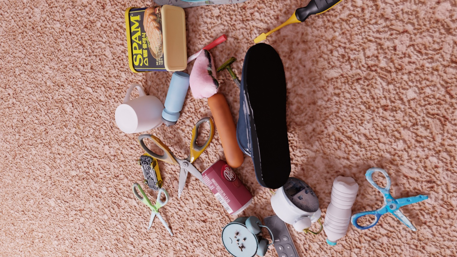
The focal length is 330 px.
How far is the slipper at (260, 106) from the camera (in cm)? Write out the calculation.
Opposite edges: (258, 43), (266, 188)
True span across the line of sight ≈ 27.3 cm
Apparent span = √((266 − 258)² + (188 − 43)²) = 145 px
Distance from the camera = focal length × true span ÷ apparent span = 330 × 27.3 ÷ 145 = 62.1 cm
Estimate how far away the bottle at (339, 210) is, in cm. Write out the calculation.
Opposite edges: (347, 176), (331, 245)
True span across the line of sight ≈ 13.2 cm
Apparent span = √((347 − 331)² + (245 − 176)²) = 71 px
Distance from the camera = focal length × true span ÷ apparent span = 330 × 13.2 ÷ 71 = 61.4 cm
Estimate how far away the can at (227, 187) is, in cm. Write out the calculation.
Opposite edges: (210, 166), (244, 209)
True span across the line of sight ≈ 11.8 cm
Apparent span = √((244 − 210)² + (209 − 166)²) = 55 px
Distance from the camera = focal length × true span ÷ apparent span = 330 × 11.8 ÷ 55 = 70.8 cm
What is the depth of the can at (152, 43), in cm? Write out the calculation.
Opposite edges: (155, 6), (155, 71)
True span across the line of sight ≈ 13.6 cm
Apparent span = 71 − 6 = 65 px
Distance from the camera = focal length × true span ÷ apparent span = 330 × 13.6 ÷ 65 = 69.0 cm
